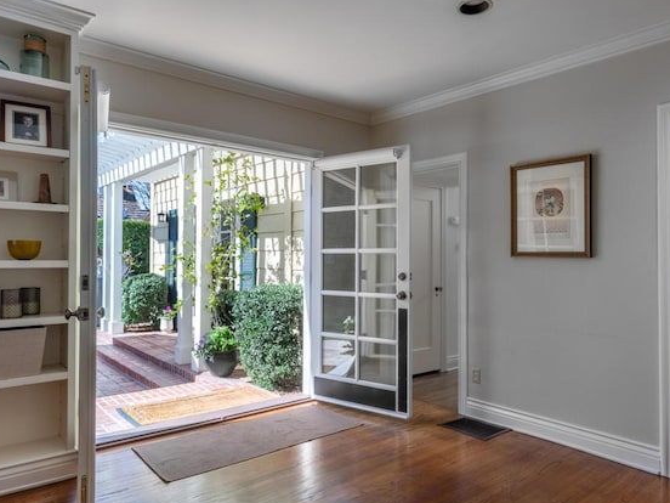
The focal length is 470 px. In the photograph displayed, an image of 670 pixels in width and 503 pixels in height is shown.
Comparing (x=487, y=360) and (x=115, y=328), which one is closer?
(x=487, y=360)

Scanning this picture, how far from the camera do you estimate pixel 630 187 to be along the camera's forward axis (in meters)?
2.93

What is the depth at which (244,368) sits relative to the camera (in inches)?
201

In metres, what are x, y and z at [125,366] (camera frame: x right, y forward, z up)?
(-2.51, 5.57, -1.37)

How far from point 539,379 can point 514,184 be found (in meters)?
1.39

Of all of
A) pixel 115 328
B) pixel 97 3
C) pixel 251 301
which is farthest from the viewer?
pixel 115 328

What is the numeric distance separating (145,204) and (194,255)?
5601mm

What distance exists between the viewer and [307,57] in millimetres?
3223

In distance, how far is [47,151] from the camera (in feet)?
8.19

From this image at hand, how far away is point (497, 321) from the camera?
3.59 metres

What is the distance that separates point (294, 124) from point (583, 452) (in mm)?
3205

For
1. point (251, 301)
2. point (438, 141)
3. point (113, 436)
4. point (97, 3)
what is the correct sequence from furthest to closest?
point (251, 301)
point (438, 141)
point (113, 436)
point (97, 3)

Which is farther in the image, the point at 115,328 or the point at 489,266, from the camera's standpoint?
the point at 115,328

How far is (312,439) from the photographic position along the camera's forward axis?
3234mm

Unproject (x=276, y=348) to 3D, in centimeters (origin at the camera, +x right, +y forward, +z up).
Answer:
(-58, 463, -95)

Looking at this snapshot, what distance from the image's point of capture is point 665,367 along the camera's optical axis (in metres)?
2.77

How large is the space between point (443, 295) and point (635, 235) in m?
2.50

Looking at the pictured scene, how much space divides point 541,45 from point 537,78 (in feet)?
1.17

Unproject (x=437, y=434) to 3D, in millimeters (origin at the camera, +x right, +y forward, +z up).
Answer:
(722, 3370, -1291)

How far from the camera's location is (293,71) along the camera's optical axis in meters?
3.46

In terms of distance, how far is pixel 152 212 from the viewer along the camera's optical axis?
29.5ft

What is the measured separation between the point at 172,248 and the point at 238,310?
3.59m

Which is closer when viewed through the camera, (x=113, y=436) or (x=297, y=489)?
(x=297, y=489)
